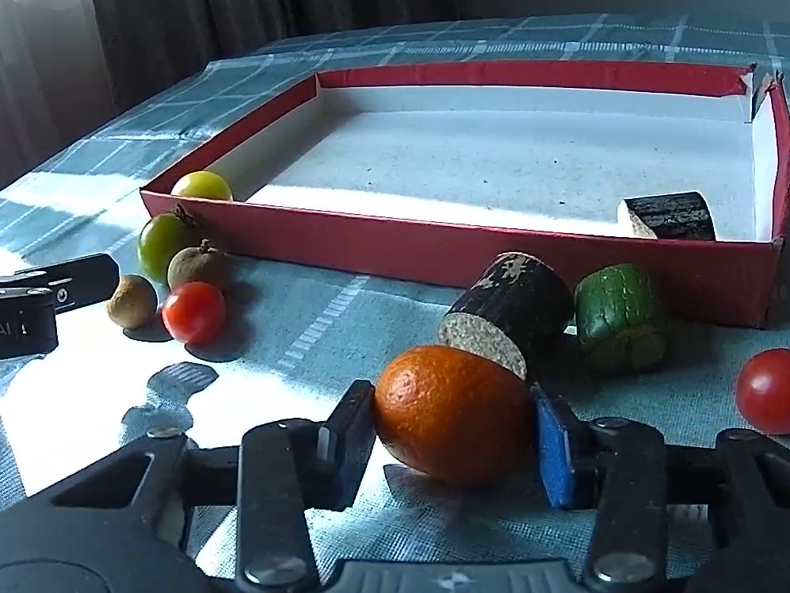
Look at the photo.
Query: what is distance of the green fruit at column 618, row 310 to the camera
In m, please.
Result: 0.174 m.
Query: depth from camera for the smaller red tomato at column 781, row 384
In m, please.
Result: 0.144 m.
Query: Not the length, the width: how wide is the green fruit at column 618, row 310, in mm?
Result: 27 mm.
